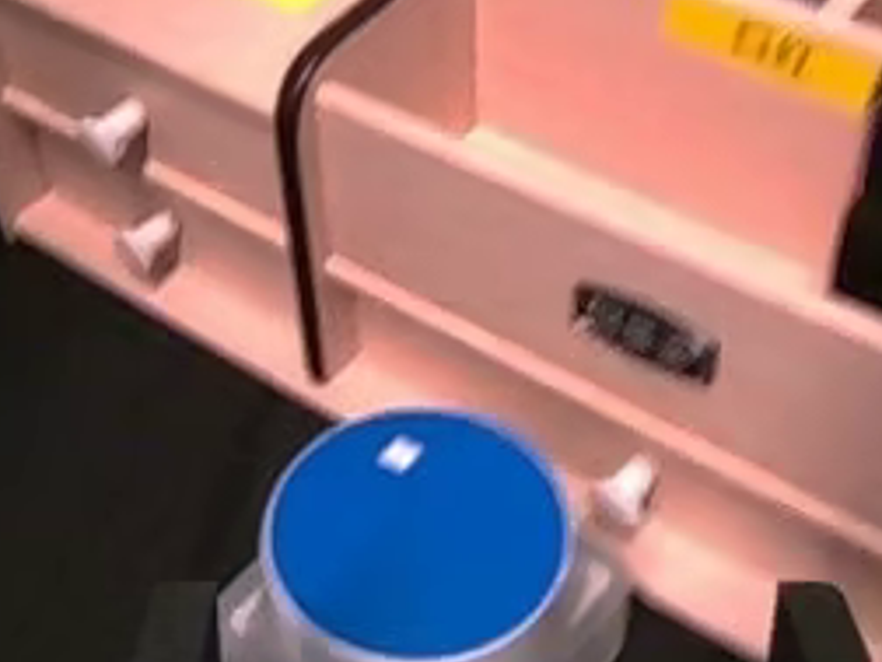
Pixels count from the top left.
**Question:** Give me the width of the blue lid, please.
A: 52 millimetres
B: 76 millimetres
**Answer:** A

